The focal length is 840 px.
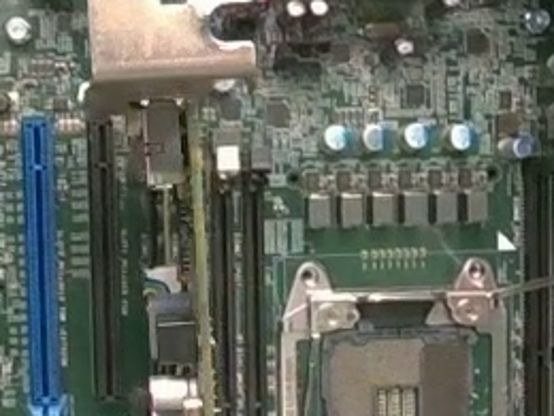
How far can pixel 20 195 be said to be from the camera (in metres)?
0.260

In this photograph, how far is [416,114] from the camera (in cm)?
28.9

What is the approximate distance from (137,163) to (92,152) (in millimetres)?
16

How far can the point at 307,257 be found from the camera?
282mm

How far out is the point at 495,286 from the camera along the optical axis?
0.296m

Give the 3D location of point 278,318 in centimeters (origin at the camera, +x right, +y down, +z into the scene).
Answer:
(0.0, 3.6, 28.0)

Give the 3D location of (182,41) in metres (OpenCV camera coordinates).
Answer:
(-0.014, -0.024, 0.121)

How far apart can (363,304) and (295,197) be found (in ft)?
0.137

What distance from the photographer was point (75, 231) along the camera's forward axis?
0.264 meters

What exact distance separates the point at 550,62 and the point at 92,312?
0.172 metres

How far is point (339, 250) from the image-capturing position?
0.284m

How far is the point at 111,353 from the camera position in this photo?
0.265 meters

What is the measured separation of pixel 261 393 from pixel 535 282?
0.091m

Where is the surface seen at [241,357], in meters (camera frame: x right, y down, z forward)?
(-0.012, 0.049, 0.276)

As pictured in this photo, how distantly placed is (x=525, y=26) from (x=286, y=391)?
144mm

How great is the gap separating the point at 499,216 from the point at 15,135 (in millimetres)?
162

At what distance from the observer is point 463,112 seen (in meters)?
0.292

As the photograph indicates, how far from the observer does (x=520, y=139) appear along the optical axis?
28.9cm
